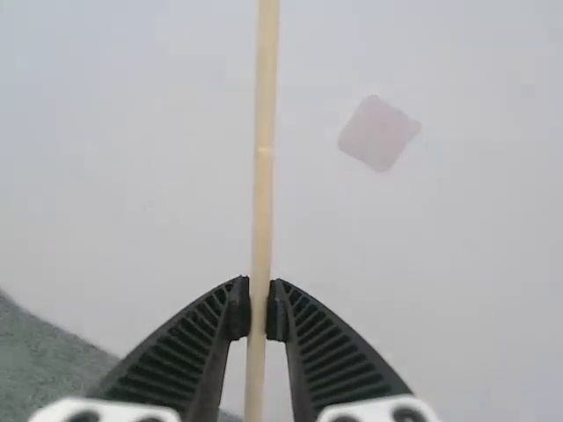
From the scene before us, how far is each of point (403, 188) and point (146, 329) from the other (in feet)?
1.047

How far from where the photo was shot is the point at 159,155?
0.389 meters

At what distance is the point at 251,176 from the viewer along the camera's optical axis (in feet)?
1.251

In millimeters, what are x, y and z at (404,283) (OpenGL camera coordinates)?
(112, -71, -391)

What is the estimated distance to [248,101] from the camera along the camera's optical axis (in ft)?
1.192

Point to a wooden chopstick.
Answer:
(263, 159)

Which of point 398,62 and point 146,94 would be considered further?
point 146,94

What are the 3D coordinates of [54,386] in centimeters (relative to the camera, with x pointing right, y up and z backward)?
(-23.3, -17.3, -39.3)

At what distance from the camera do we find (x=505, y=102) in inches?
13.13

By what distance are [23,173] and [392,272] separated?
0.392 meters

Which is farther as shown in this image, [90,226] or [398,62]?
[90,226]

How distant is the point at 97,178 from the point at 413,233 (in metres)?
0.319

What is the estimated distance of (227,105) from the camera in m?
0.367

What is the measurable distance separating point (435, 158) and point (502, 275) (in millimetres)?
130

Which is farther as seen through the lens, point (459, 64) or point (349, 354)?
point (459, 64)

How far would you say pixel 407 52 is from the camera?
33.4 centimetres

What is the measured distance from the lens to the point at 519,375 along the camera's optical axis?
403mm

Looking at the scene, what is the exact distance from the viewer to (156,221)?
0.410 metres
